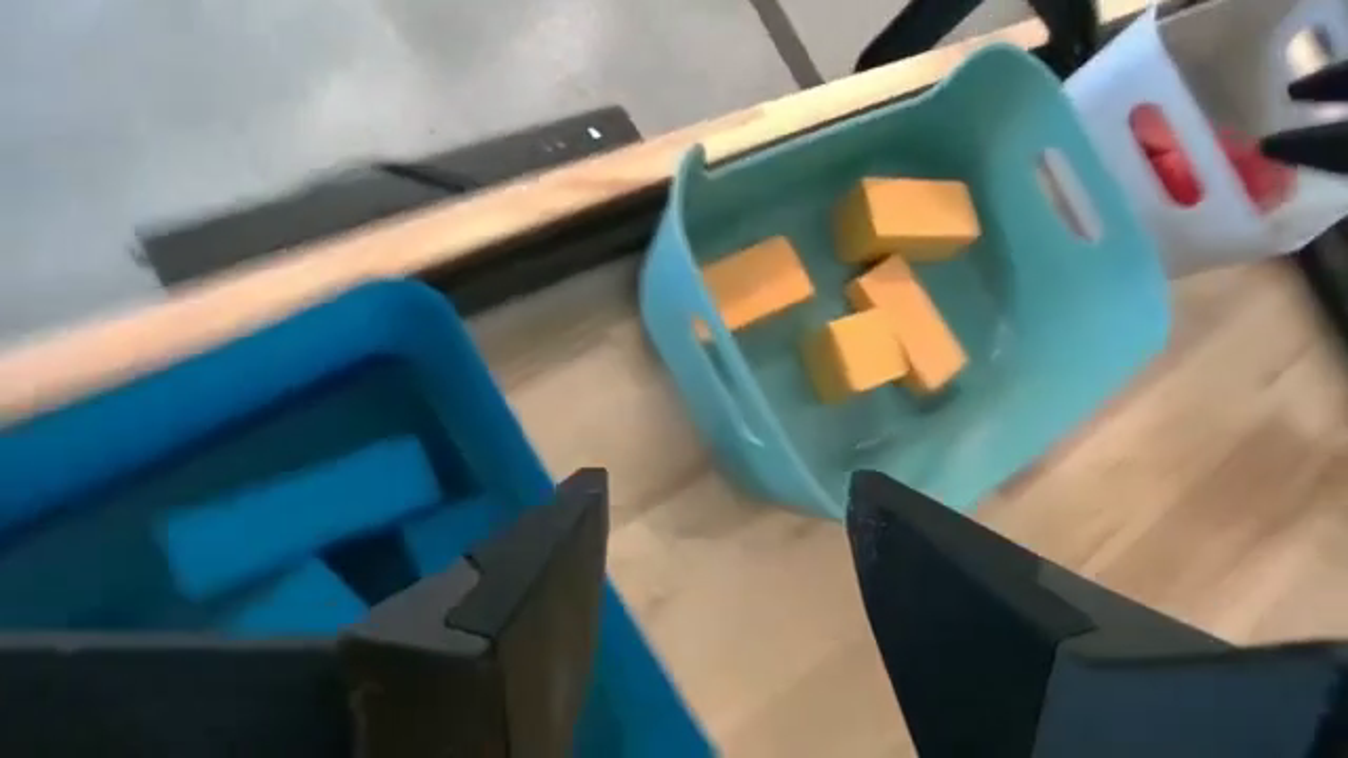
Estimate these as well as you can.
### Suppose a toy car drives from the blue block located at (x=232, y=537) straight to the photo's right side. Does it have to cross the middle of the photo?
Yes

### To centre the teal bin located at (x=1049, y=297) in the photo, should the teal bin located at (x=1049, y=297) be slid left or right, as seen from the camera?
Left

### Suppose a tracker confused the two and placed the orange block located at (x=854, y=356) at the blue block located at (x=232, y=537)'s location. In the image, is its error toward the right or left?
Left

